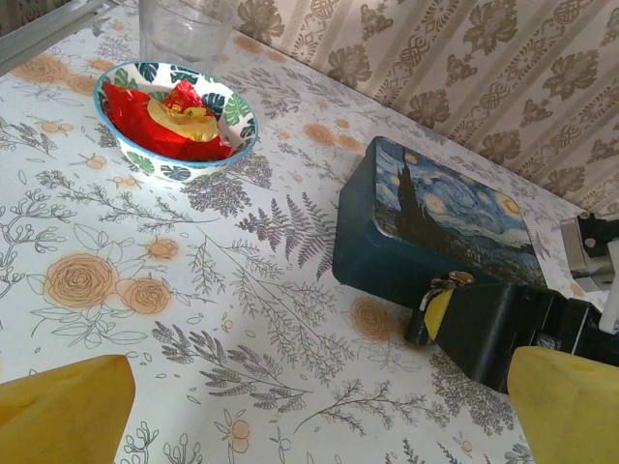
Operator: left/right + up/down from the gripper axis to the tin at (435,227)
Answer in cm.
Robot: right by 9.7 centimetres, down by 5.7 centimetres
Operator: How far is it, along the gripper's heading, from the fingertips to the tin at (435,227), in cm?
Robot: 20.7 centimetres
